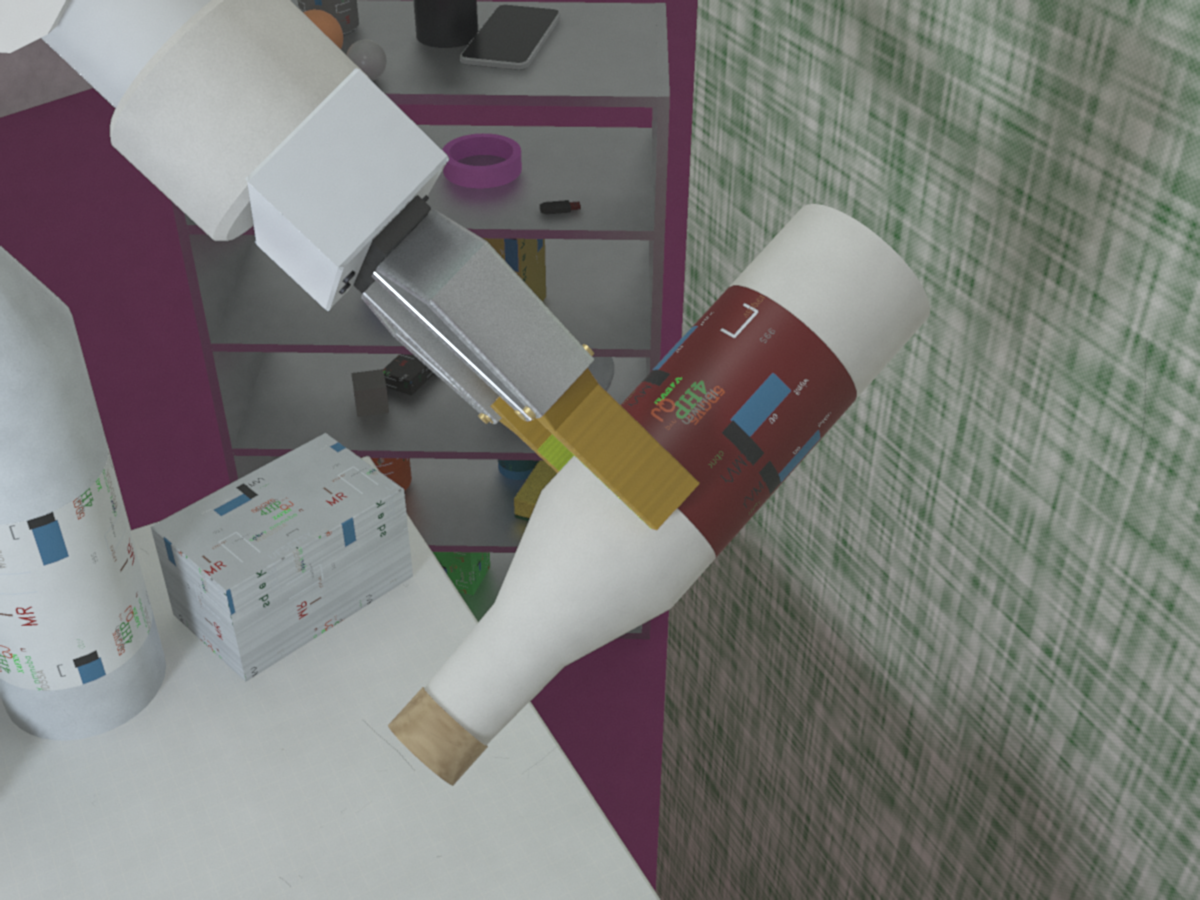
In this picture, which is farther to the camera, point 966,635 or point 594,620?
point 966,635

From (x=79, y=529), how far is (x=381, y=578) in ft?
0.652

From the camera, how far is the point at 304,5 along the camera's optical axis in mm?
1586

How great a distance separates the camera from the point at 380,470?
6.313 feet

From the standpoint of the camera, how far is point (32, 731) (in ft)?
2.513

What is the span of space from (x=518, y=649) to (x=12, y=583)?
1.127 feet

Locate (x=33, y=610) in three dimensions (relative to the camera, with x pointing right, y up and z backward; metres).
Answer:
(-0.281, -0.080, -0.705)

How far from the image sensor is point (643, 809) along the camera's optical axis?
1769 millimetres

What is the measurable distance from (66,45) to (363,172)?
11.4 centimetres

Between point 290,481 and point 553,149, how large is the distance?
3.293ft

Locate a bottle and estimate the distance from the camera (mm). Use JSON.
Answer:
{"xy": [720, 431], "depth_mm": 467}

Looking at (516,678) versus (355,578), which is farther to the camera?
(355,578)

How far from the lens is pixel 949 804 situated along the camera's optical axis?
914 millimetres

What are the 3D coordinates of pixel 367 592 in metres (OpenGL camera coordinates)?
(-0.138, -0.084, -0.840)

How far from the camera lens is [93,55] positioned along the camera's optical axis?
0.436 m

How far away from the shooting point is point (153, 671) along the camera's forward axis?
784mm

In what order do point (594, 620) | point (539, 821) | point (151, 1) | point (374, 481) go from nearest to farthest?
point (151, 1) → point (594, 620) → point (539, 821) → point (374, 481)

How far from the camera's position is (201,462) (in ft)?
7.548
